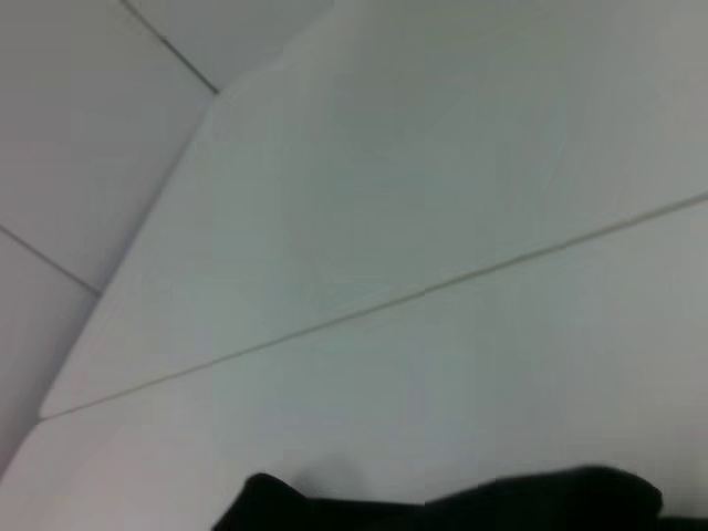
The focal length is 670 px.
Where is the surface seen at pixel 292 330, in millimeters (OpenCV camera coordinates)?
(-49, 45, 487)

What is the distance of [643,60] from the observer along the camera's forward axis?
0.404m

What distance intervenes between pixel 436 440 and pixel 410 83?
1.256 feet

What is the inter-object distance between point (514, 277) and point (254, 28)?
2.447 feet

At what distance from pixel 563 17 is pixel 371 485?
14.44 inches

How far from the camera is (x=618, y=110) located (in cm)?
39.1

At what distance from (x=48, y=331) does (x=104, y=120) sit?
12.01 inches

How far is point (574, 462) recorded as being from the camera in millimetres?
271

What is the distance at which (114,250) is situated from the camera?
0.906 m

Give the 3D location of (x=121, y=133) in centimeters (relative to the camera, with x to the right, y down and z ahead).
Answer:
(-33.6, -18.9, 95.0)

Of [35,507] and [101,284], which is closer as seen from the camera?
[35,507]

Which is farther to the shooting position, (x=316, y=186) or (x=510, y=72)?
(x=316, y=186)

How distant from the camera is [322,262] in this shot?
51.8 cm

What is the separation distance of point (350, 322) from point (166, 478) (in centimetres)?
17.5

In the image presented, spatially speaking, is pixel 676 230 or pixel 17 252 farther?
pixel 17 252

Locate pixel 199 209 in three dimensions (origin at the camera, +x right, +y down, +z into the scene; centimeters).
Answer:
(-19.3, -7.0, 80.7)

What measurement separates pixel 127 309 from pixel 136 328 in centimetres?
6.3

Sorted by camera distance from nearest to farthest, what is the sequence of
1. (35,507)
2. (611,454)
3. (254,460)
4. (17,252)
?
1. (611,454)
2. (254,460)
3. (35,507)
4. (17,252)

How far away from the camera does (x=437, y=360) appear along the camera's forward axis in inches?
14.28

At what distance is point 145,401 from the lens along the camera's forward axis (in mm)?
581

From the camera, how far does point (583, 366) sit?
297mm

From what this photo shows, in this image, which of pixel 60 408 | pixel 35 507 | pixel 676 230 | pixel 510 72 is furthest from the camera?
pixel 60 408

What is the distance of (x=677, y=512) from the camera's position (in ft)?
0.764
